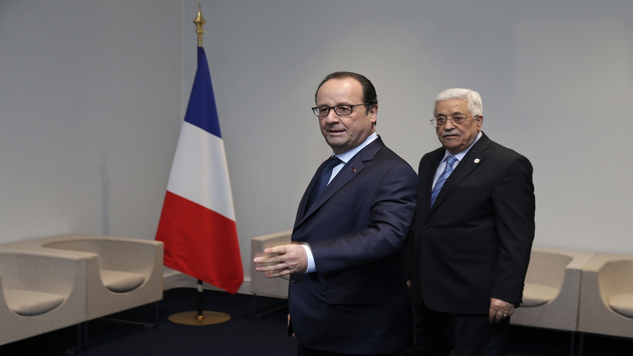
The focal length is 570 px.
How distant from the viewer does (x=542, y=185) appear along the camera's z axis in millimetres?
4848

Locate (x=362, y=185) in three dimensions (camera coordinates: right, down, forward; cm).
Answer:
(14, 2, 175)

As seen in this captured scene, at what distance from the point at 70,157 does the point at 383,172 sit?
381cm

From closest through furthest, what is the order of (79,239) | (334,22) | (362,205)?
1. (362,205)
2. (79,239)
3. (334,22)

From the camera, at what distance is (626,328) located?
3.77 m

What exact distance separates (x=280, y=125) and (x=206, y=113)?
1.18 m

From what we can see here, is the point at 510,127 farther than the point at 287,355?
Yes

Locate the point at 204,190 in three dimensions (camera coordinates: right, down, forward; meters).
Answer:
(-0.94, 0.11, 4.72)

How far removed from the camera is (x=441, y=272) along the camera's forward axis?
8.57 feet

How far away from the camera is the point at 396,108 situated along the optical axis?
211 inches

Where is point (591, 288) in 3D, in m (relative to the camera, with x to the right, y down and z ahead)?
(1.88, 0.75, 3.87)

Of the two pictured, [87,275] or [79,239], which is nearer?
[87,275]

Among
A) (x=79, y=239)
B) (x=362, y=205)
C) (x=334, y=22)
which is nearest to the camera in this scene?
(x=362, y=205)

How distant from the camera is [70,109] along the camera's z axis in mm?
4777

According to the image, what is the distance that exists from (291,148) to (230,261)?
149cm

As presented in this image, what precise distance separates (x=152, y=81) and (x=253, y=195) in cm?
155

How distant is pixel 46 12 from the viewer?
14.8ft

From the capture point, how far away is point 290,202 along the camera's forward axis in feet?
19.1

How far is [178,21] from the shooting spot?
6.14 meters

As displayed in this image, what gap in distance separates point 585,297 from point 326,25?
3.41 m

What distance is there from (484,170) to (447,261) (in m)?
0.45

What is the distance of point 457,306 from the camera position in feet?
8.30
